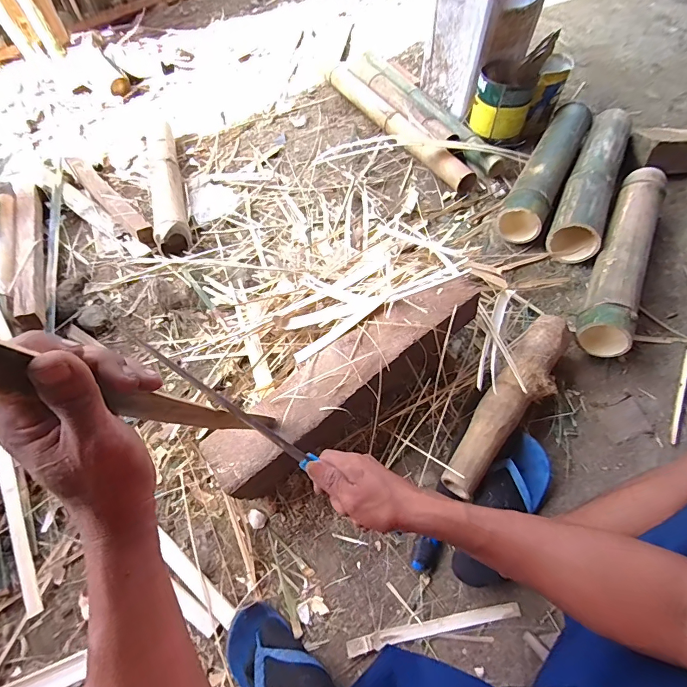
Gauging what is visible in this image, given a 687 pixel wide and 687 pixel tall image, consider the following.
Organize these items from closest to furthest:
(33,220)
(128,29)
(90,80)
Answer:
1. (33,220)
2. (90,80)
3. (128,29)

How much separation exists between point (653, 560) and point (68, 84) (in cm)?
246.5

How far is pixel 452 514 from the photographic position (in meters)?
0.39

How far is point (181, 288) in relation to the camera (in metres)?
0.98

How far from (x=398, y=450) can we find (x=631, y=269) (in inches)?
27.57

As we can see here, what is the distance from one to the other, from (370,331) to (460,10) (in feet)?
3.87

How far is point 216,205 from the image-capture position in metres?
1.19

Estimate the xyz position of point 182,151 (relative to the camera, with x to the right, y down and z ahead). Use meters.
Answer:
(-0.602, -0.717, 1.491)

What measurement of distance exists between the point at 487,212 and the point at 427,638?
42.05 inches

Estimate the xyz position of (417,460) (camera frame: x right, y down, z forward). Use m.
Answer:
(0.145, 0.229, 0.782)

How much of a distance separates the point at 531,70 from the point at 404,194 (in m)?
0.51

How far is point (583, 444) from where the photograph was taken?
2.685 feet

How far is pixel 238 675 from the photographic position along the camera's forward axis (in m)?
0.62

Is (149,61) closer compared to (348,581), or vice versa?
(348,581)

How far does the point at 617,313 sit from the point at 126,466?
3.100 ft

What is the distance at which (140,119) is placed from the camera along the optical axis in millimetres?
1554

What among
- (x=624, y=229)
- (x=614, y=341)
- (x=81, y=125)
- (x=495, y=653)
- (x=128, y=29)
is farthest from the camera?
(x=128, y=29)

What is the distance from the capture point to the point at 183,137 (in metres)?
1.53

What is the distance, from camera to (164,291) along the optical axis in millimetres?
987

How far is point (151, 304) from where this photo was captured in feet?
3.38

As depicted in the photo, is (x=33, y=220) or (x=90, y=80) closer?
(x=33, y=220)

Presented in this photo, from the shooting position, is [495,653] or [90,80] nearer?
[495,653]

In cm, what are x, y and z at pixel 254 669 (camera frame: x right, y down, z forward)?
(-13.7, 50.1, 61.6)
